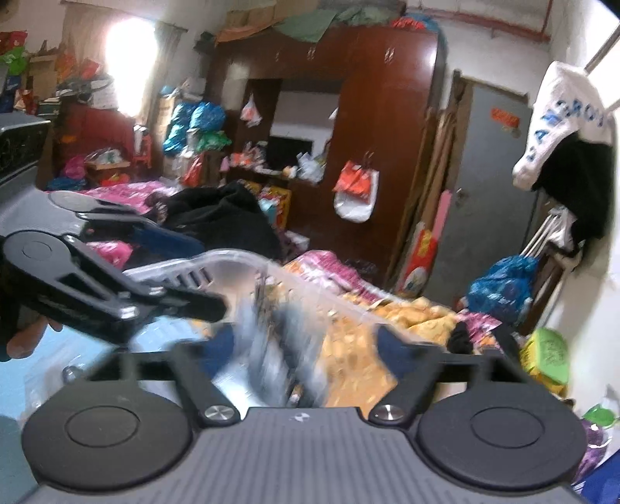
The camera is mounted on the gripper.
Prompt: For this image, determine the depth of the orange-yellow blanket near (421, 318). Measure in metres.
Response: 1.01 meters

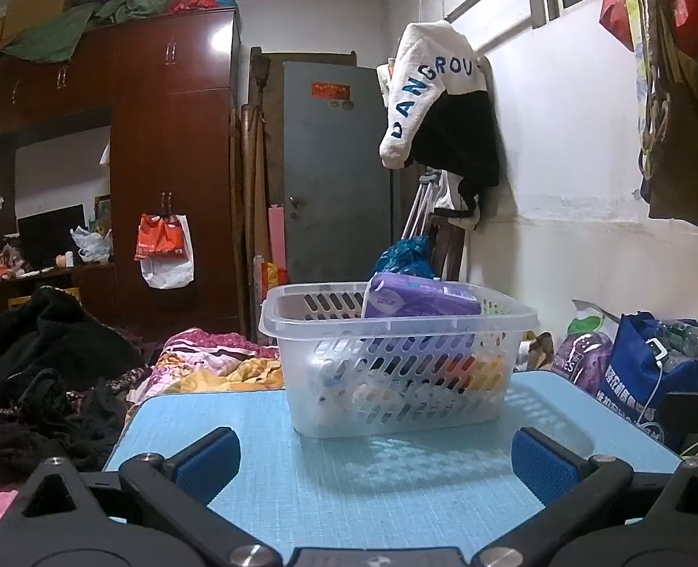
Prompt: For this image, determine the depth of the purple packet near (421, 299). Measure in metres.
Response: 0.43 meters

